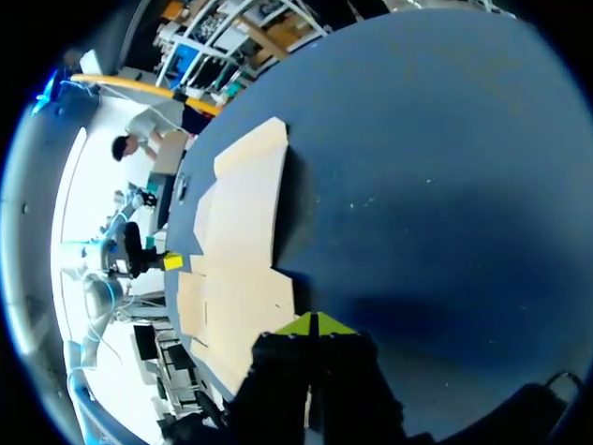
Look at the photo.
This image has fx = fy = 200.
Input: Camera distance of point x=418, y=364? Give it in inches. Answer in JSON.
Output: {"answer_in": 3.3}
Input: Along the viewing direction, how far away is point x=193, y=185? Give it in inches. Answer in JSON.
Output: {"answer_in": 19.0}
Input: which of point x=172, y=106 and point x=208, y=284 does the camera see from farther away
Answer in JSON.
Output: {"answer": "point x=172, y=106"}
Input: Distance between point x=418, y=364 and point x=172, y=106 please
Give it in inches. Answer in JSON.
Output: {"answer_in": 87.7}
